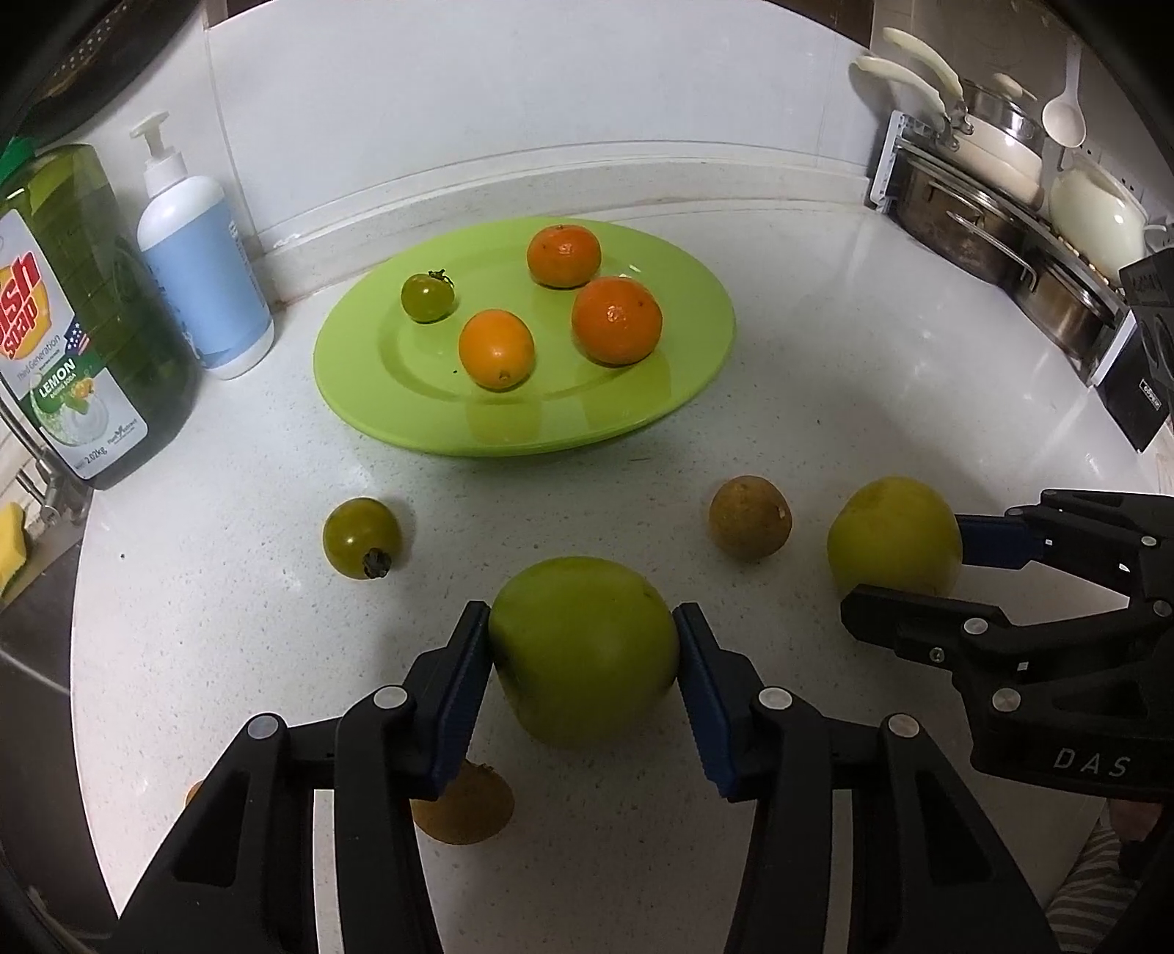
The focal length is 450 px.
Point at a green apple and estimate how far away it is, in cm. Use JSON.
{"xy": [580, 634], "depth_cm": 9.2}
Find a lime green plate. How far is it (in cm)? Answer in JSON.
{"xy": [389, 376], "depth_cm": 19.3}
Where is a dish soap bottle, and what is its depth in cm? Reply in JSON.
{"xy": [234, 323], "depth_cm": 19.5}
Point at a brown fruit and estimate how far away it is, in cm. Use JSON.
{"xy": [748, 511], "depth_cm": 13.7}
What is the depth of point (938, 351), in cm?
24.0
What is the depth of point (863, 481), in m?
0.173
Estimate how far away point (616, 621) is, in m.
0.094
